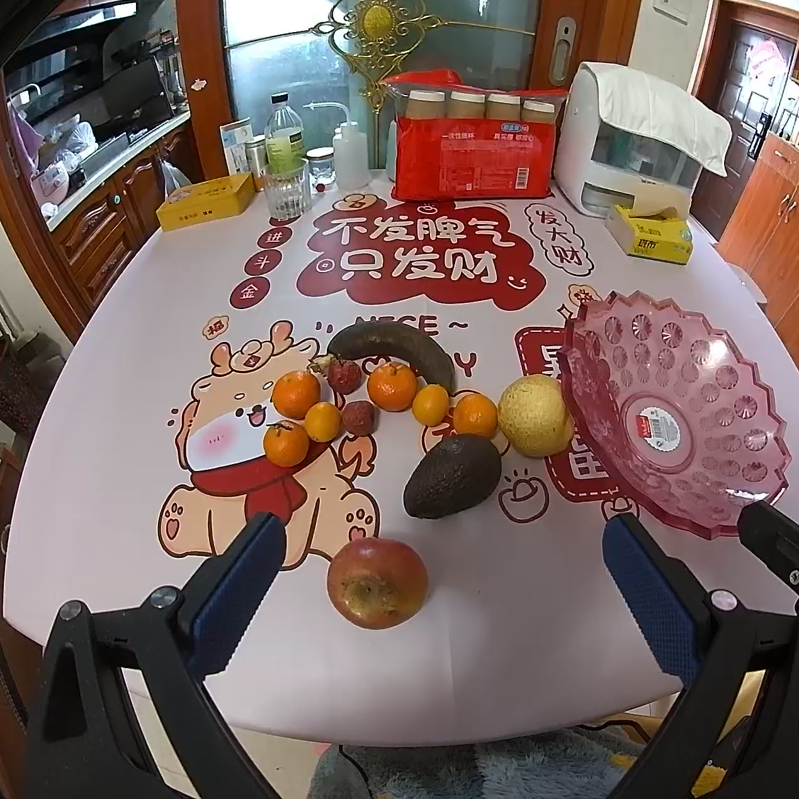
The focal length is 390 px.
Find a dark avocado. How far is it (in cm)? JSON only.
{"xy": [452, 476], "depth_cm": 27.9}
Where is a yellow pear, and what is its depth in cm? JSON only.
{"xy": [534, 415], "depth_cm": 29.0}
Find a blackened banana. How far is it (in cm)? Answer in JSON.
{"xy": [392, 346], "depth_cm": 37.5}
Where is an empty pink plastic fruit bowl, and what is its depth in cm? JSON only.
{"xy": [719, 384], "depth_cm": 36.3}
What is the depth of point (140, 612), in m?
0.06
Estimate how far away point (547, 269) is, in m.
0.50
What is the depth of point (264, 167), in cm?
58.2
